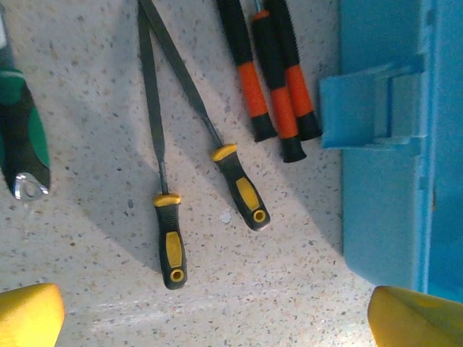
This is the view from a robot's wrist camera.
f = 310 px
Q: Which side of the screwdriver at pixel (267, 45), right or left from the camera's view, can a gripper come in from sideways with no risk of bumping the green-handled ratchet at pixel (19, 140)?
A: right
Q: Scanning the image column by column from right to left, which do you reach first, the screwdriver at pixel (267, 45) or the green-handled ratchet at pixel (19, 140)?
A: the screwdriver
